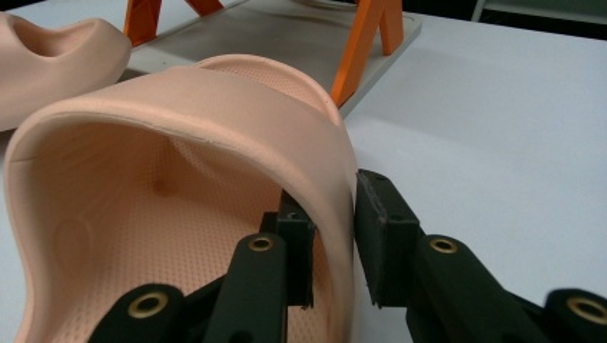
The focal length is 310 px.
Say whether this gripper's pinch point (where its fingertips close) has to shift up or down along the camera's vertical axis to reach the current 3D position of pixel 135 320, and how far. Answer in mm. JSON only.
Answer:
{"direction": "down", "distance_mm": 18}

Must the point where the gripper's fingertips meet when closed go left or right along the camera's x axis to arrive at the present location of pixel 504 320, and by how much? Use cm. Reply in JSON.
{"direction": "right", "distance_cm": 2.2}

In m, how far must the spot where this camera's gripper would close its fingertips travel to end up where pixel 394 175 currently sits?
0.093

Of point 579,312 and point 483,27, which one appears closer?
point 579,312

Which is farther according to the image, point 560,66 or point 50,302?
point 560,66

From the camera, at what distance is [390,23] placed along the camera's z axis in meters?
0.250

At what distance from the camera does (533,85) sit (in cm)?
26.4

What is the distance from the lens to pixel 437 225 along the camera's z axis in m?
0.165

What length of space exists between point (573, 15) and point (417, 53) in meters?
1.765

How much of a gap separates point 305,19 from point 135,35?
18.5 centimetres

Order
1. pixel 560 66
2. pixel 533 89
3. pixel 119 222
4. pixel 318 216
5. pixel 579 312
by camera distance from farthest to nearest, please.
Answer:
pixel 560 66, pixel 533 89, pixel 119 222, pixel 318 216, pixel 579 312

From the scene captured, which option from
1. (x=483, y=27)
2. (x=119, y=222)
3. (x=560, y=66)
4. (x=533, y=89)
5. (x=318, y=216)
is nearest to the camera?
(x=318, y=216)

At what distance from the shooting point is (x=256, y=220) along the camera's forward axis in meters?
0.162

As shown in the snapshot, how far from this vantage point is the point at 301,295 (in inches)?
2.94

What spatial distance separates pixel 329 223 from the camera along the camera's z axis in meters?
0.077

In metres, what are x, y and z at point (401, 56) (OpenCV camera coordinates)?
(0.098, -0.115, 0.310)

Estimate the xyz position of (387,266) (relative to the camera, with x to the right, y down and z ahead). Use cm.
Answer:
(1.9, 2.2, 7.1)

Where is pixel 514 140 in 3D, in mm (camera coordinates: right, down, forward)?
(145, -21, 212)

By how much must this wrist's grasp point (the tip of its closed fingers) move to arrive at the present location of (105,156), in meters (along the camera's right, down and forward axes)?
(-0.081, -0.012, 0.001)

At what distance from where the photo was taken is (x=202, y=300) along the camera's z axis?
0.202ft

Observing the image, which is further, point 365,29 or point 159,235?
point 365,29

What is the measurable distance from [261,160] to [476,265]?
0.049 metres

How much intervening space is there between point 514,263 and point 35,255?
190mm

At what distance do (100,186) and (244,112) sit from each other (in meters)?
0.075

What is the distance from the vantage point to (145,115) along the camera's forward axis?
0.230 feet

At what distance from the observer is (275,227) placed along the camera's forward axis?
8.3cm
